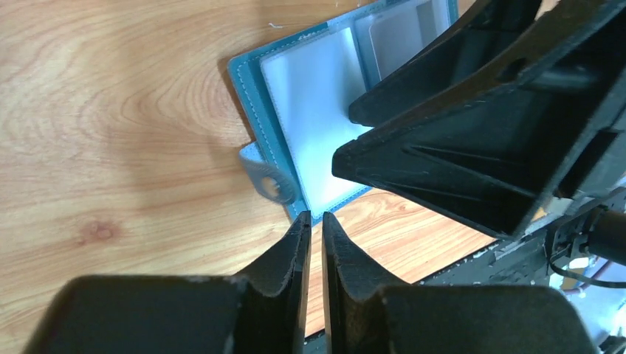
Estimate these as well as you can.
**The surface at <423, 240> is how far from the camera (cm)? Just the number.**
26.1

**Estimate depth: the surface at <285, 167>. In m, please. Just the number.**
0.176

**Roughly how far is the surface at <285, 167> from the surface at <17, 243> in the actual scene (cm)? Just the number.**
11.9

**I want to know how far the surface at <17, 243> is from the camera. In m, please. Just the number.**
0.128

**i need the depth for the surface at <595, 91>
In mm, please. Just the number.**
86

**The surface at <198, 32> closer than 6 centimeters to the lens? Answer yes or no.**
No

